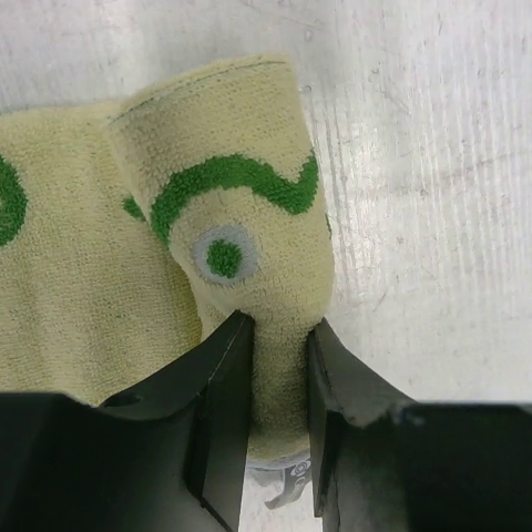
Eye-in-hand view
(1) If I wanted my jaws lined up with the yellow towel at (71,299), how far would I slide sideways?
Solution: 71 mm to the left
